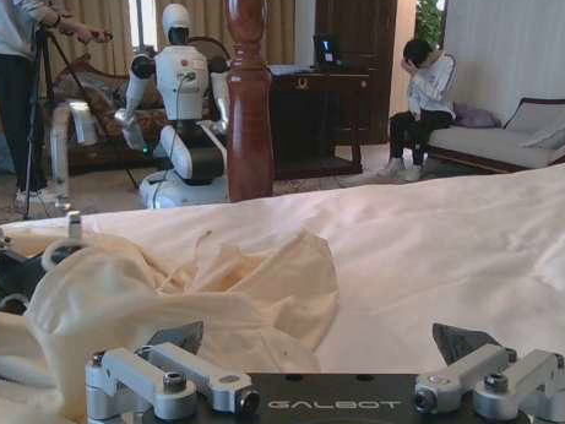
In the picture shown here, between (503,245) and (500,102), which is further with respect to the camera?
(500,102)

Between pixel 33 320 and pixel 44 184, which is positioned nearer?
pixel 33 320

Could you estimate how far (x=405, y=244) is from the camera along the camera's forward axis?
24.69 inches

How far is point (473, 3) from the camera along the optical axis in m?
4.031

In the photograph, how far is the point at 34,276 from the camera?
14.07 inches

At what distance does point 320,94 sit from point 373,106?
168.6cm

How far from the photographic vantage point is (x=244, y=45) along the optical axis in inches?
36.85

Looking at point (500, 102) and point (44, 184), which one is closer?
point (44, 184)

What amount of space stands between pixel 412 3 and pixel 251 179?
4803 millimetres

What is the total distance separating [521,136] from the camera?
10.963 feet

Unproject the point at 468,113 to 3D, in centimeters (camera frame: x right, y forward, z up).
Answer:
(150.0, 382.9, 79.6)

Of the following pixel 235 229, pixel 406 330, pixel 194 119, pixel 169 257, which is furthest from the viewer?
pixel 194 119

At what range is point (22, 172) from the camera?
3.016m

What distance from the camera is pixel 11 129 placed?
2.909 m

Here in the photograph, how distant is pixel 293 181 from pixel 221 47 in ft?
6.595

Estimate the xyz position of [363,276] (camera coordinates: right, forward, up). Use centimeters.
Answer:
(9.3, 54.8, -7.4)

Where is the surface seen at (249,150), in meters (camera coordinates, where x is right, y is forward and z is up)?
(-0.067, 0.986, 0.126)

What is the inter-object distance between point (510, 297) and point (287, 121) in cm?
330.5

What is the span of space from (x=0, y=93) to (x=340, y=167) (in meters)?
2.376

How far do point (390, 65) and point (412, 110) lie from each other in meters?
1.469

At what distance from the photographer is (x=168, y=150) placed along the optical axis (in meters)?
2.681

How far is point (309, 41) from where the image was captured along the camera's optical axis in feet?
16.214

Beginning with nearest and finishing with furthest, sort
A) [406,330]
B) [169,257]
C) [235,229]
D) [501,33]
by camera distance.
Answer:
[406,330], [169,257], [235,229], [501,33]
